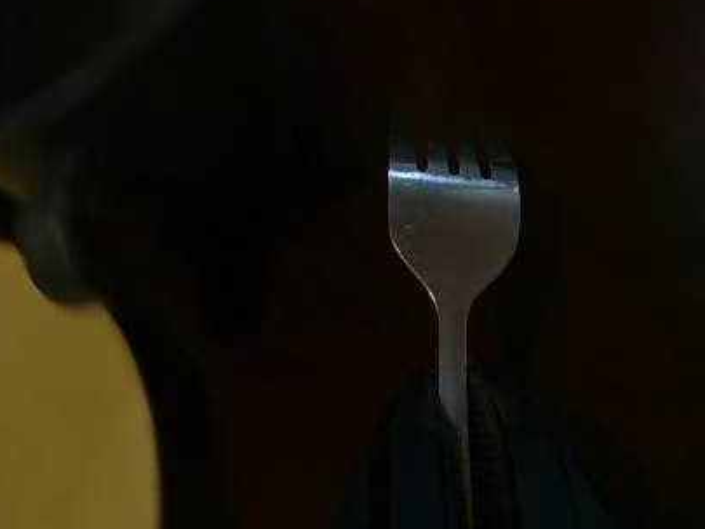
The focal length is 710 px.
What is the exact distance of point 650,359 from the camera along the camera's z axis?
119 millimetres

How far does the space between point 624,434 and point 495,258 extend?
36mm

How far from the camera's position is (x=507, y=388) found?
9.6 centimetres

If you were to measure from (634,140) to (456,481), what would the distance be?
86mm

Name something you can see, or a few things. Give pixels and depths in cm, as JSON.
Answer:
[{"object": "fork", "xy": [455, 237], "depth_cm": 11.7}]

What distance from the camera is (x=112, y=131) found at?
0.421 ft

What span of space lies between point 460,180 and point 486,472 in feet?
0.177

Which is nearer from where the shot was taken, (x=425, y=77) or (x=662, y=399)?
(x=662, y=399)

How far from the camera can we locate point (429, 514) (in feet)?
0.248

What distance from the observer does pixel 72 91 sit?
0.123m

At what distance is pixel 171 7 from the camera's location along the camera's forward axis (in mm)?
130

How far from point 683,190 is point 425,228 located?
0.174 ft

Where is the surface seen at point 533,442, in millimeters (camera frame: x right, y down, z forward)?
(22, 22, 84)

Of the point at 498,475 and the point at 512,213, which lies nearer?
the point at 498,475

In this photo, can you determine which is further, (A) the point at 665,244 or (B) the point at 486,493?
(A) the point at 665,244

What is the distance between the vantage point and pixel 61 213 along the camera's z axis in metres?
0.126

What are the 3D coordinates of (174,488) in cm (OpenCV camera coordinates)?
(-3.6, 4.5, 14.2)

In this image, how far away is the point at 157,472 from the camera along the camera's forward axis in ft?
0.459
